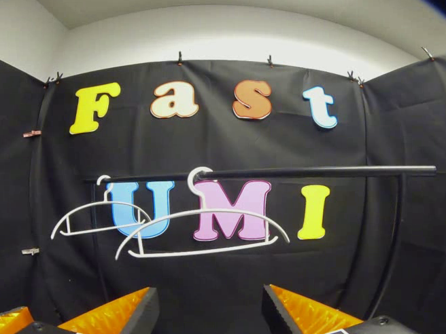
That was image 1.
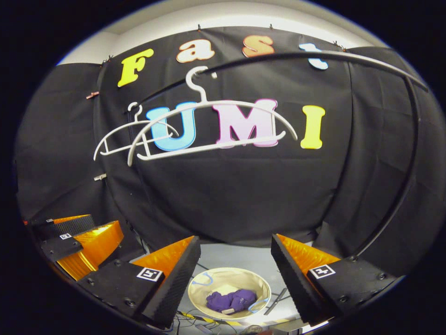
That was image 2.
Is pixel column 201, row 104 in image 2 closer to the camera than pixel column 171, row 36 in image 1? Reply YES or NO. YES
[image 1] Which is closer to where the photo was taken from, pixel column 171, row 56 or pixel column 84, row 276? pixel column 84, row 276
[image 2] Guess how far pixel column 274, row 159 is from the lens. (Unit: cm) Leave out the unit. 85.2
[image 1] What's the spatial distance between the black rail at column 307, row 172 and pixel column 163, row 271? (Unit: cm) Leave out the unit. 88.2
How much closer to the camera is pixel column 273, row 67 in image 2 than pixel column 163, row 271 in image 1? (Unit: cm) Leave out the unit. 22.8
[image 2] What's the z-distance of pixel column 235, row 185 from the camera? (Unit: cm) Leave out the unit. 92.6
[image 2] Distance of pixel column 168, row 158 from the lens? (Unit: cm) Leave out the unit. 86.9
